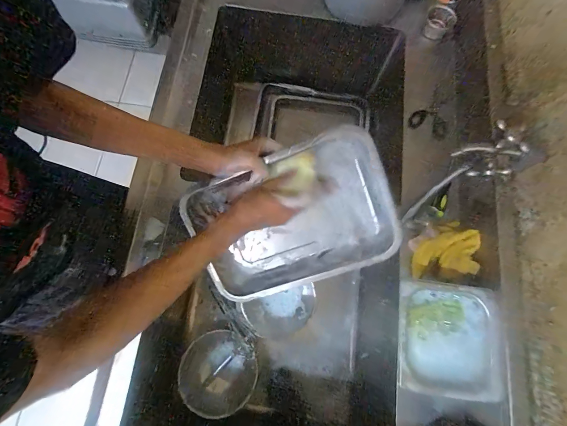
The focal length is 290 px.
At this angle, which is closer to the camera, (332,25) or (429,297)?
(429,297)

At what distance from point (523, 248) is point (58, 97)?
0.76m

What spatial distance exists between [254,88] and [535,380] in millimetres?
1001

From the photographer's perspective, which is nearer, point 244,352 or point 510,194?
point 510,194

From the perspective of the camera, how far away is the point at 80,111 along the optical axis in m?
0.37

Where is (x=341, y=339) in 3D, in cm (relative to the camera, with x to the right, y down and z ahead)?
(17.1, 37.3, 84.4)

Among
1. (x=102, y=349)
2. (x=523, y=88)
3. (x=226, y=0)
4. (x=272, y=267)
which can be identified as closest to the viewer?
(x=102, y=349)

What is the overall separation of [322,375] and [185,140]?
0.73 m

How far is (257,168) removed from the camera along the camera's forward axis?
0.42 metres

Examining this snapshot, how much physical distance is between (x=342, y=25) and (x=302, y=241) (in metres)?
0.61

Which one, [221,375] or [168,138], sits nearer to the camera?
[168,138]

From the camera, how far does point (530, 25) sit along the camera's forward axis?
1.940 ft

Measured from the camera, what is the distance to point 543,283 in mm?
470

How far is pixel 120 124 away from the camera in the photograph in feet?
1.28

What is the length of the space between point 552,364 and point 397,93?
722 millimetres

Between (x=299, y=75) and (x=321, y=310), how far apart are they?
2.462ft

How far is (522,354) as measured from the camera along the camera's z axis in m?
0.49

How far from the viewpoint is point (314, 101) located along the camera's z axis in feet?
3.16

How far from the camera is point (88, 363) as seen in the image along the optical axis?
0.30 m

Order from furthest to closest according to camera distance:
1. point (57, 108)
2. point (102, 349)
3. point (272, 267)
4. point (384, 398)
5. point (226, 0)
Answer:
point (226, 0), point (384, 398), point (272, 267), point (57, 108), point (102, 349)

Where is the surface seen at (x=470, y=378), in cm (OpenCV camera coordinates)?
(31.0, 27.5, 47.6)

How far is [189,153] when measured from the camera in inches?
16.37

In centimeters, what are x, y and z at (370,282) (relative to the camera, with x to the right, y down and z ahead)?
(25.7, 20.3, 84.0)
